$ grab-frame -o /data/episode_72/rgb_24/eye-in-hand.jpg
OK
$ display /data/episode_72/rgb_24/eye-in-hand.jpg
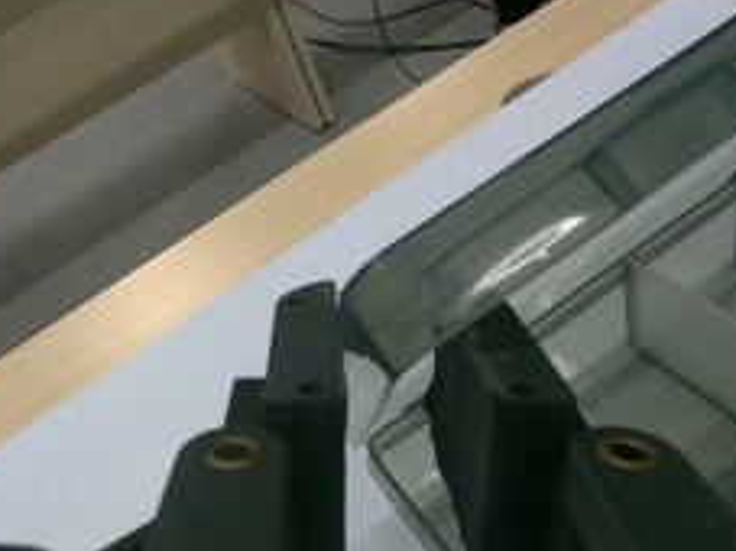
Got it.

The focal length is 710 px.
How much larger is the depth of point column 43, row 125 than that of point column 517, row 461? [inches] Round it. 56 inches
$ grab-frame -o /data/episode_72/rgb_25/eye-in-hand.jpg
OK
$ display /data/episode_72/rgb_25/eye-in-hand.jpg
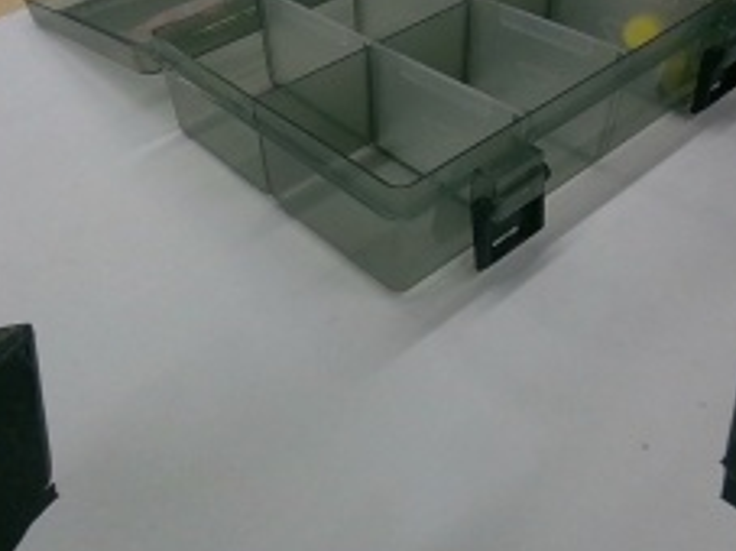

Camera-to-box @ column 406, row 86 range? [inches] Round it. 9 inches
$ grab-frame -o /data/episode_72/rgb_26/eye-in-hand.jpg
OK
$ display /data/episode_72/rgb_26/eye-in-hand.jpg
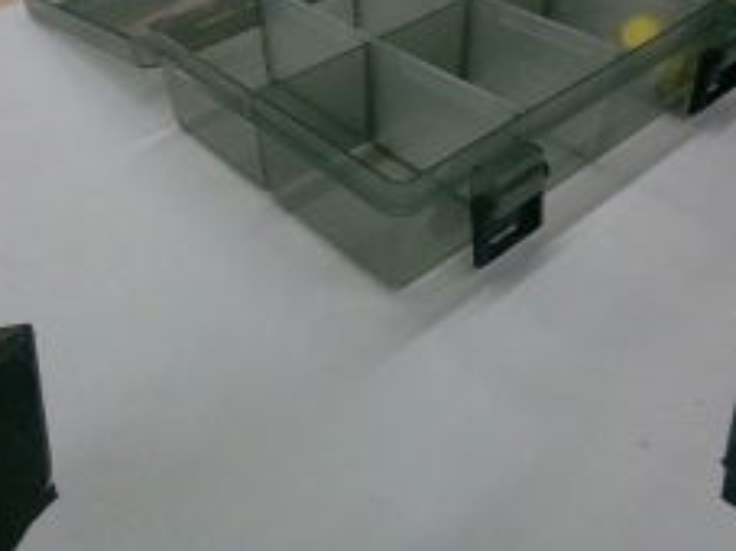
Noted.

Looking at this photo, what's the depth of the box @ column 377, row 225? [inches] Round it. 8 inches
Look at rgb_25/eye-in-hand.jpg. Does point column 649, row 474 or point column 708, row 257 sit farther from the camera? point column 708, row 257
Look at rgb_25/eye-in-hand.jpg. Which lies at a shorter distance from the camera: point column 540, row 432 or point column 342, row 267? point column 540, row 432
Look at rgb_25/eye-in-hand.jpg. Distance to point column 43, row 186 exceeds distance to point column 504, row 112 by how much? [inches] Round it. 2 inches
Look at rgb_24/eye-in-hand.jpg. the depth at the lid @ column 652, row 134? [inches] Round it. 4 inches
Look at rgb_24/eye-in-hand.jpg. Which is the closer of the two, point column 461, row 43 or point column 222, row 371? point column 222, row 371
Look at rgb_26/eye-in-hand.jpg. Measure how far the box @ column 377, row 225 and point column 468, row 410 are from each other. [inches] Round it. 2 inches
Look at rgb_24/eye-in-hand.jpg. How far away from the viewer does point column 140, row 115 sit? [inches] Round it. 90 inches
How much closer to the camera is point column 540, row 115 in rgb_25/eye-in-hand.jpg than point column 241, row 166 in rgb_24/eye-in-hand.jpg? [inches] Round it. 64 inches
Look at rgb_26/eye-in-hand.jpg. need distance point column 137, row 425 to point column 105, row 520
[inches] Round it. 1 inch
